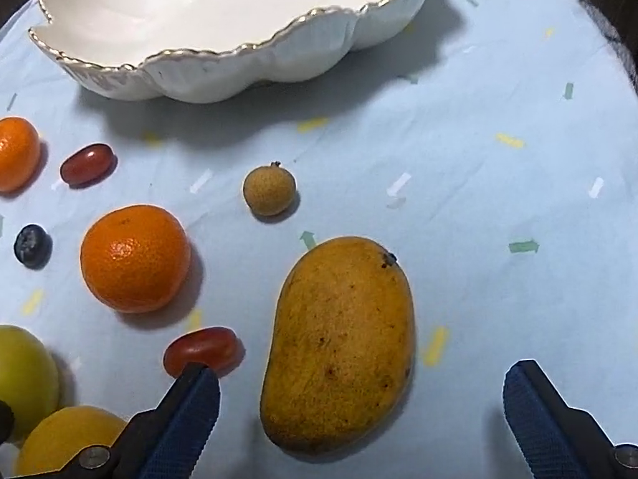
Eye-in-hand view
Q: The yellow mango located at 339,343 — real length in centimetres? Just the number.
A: 7.4
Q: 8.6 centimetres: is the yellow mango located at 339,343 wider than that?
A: No
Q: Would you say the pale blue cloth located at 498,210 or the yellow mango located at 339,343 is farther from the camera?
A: pale blue cloth
